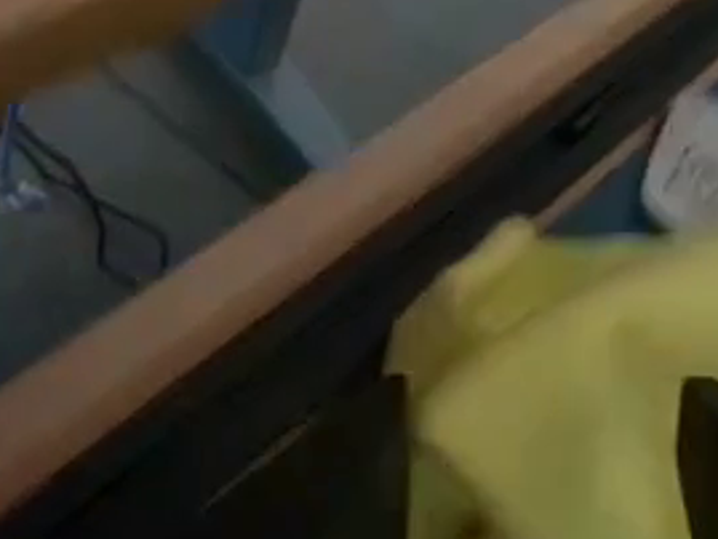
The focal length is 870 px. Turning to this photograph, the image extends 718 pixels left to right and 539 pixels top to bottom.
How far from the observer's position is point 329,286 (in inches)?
7.43

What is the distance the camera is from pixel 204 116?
1130 millimetres

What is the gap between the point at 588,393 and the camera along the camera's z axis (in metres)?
0.121

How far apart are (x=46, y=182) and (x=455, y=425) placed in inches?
39.58

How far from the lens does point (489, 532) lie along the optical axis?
122mm

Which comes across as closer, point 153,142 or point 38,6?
point 38,6

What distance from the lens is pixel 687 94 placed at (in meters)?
0.253

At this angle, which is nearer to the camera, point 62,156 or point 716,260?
point 716,260

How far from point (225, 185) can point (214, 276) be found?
934mm

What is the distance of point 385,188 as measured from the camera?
0.202 m

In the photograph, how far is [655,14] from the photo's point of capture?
25.0cm

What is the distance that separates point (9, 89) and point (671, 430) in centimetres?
13.6

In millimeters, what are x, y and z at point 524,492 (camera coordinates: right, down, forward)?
(23, 30, 116)

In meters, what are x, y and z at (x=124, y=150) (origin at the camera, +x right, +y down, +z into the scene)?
(-0.276, -0.142, 1.086)

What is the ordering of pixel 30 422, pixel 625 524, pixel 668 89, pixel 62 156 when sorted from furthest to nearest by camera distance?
pixel 62 156 > pixel 668 89 > pixel 30 422 > pixel 625 524

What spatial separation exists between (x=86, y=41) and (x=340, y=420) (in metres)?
0.117

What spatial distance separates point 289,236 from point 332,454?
11.2cm

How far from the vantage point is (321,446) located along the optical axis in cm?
8.5

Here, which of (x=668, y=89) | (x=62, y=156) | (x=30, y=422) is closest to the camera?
(x=30, y=422)

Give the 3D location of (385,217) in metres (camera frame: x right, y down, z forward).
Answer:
(0.007, -0.012, 0.201)

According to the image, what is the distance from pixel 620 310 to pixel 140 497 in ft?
0.317

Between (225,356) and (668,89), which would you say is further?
(668,89)

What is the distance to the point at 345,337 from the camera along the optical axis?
0.620ft
